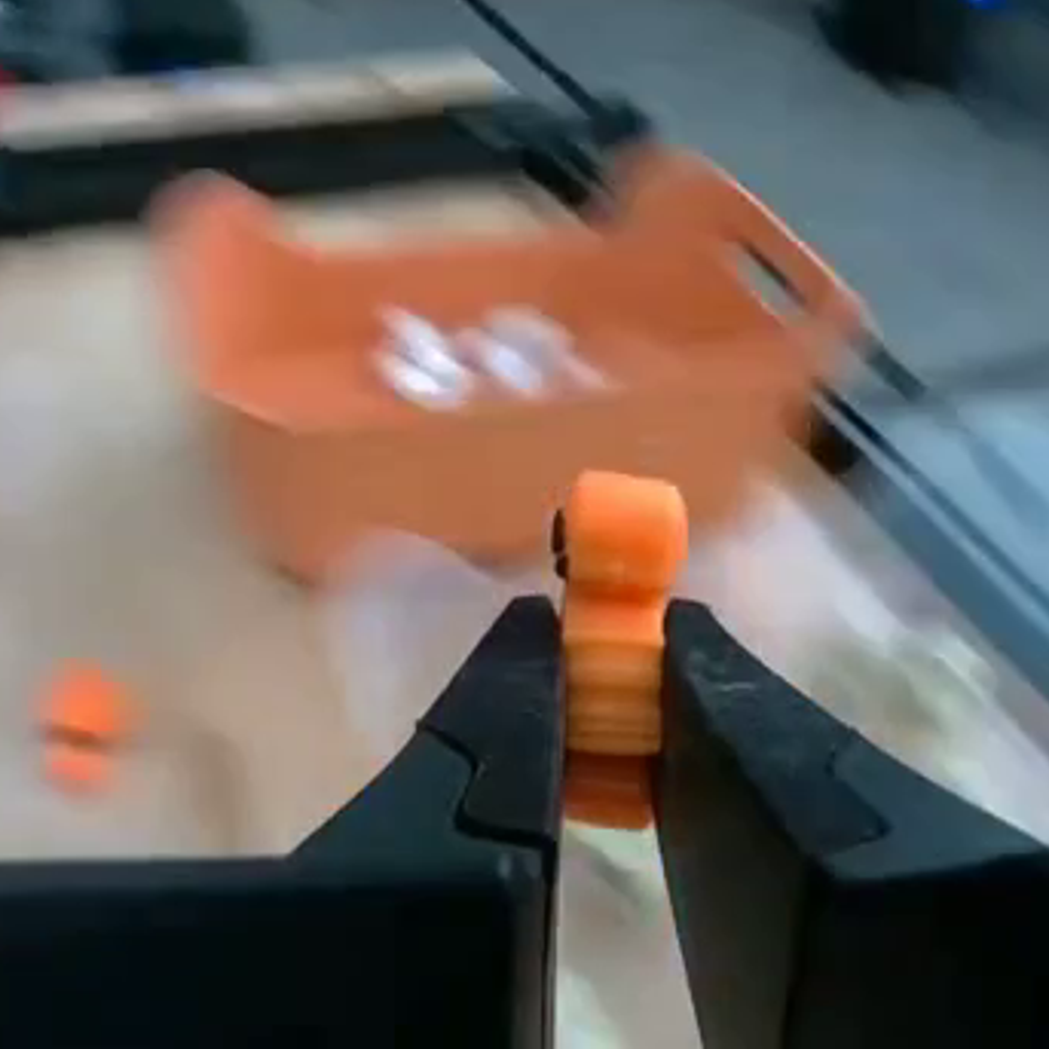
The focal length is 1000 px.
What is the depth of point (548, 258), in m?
0.40
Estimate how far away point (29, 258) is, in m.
0.46
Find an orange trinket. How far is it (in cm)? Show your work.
Pixel: (625, 637)
Opposite edges: (622, 475), (622, 827)
Size in the image = 827 - 475 = 352 px
True size ~ 3.4 cm
Depth = focal length * true size / size in the image = 1000 * 3.4 / 352 = 9.7 cm
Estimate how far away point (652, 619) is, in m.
0.10
